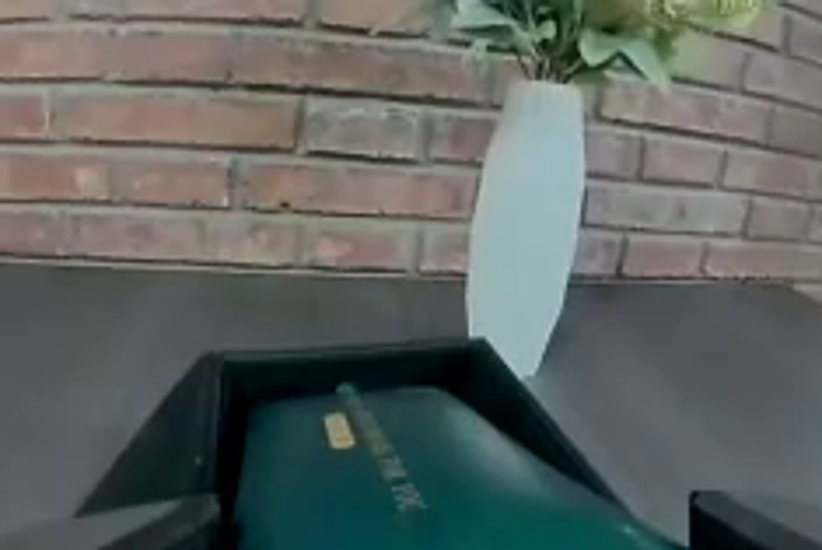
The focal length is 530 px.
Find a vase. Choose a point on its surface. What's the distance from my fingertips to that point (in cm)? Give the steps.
Where the fingertips would meet: at (489, 503), depth ≈ 11.0 cm
Vase: at (522, 232), depth ≈ 35.0 cm
Forward = object depth - fingertip depth = 35.0 - 11.0 = 24.0 cm
Right of the fingertips ≈ 3.9 cm
Down from the fingertips ≈ -7.2 cm
Total distance = √(forward² + right² + down²) = √(24.0² + 3.9² + (-7.2)²) = 25.4 cm
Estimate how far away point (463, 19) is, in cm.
25.6
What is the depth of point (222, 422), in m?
0.141
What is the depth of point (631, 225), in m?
0.583
